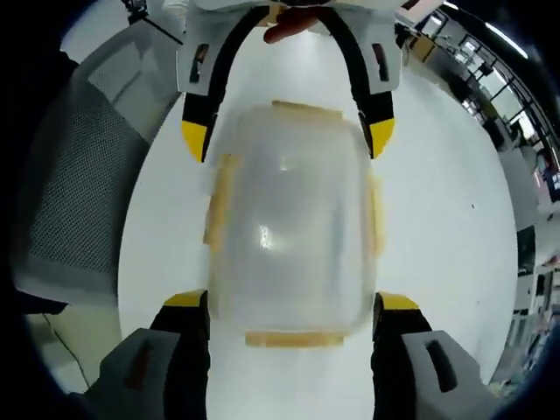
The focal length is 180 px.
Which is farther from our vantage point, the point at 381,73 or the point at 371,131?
the point at 371,131

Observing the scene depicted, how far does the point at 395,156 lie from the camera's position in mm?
235

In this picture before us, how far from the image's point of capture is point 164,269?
0.515ft

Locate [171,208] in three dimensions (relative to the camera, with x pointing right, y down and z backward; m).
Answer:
(-0.125, -0.005, -0.175)

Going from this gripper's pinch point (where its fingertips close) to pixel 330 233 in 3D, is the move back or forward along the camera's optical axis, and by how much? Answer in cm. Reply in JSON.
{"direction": "forward", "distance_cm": 6.2}

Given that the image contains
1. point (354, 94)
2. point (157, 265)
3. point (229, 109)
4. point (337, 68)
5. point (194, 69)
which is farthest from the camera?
point (337, 68)

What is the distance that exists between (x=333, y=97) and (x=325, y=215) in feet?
0.654

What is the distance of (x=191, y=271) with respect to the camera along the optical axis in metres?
0.161

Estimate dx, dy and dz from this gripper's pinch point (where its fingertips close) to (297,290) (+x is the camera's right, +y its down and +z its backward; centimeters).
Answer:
(-0.2, 2.0, -4.3)

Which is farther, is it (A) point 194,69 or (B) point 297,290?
(B) point 297,290

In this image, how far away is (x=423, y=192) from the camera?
0.226 m

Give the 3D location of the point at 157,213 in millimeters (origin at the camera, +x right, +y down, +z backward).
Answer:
(-144, 0, -171)

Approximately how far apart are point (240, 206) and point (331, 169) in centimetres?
11.2

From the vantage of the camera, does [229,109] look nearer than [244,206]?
No

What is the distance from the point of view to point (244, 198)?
0.188 m

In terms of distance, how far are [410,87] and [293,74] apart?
339 mm

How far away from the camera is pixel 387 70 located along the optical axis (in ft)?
0.233

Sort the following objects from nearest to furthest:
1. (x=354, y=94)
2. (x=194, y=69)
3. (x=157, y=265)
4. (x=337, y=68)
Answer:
(x=194, y=69)
(x=354, y=94)
(x=157, y=265)
(x=337, y=68)

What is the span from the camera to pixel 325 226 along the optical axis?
0.625 ft

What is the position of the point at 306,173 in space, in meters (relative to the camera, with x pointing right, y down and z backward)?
(0.022, -0.044, -0.204)

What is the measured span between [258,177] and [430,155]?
309mm

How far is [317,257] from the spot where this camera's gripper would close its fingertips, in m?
0.058

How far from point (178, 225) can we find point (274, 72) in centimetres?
28.5

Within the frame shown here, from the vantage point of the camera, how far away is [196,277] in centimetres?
16.1

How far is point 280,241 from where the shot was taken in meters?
0.181

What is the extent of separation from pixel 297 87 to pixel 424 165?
24.5cm

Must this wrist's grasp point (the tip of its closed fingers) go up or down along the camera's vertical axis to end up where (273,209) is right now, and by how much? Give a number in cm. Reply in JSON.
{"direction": "up", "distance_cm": 5.9}
